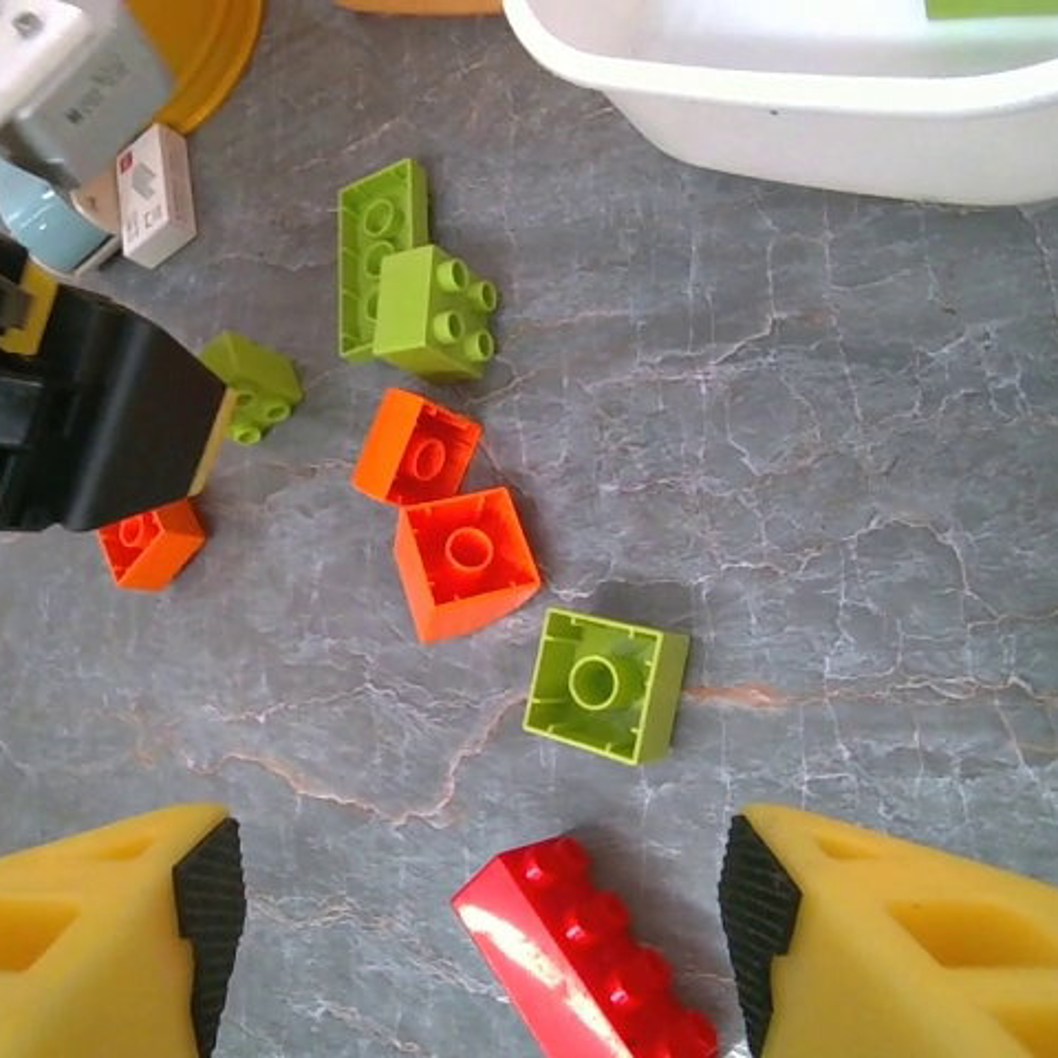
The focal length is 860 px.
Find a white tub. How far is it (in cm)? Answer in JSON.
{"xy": [823, 100], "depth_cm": 15.5}
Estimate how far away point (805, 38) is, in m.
0.23
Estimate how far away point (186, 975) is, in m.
0.08
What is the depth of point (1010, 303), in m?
0.19
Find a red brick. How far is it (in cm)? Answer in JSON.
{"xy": [580, 970], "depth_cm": 19.1}
